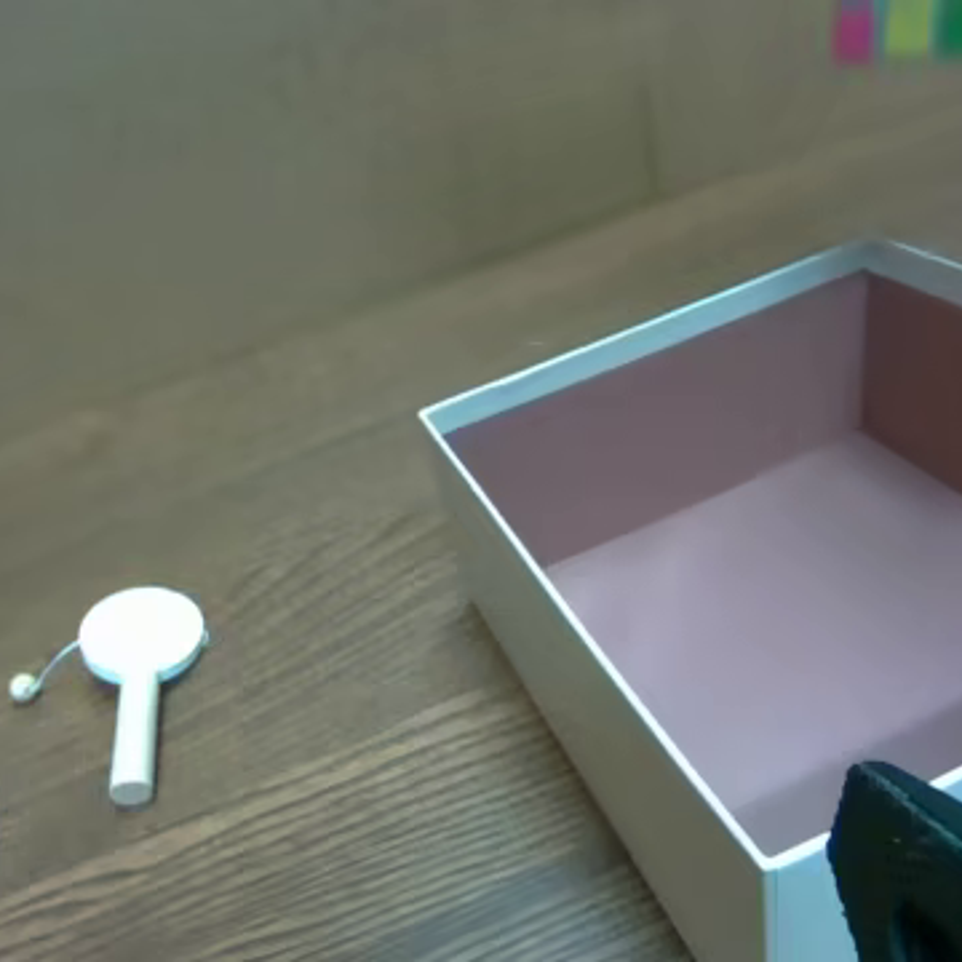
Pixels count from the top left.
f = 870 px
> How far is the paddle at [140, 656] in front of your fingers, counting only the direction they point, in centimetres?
21.1
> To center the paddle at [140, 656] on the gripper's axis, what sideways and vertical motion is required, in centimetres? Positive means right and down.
-11.1, 14.3
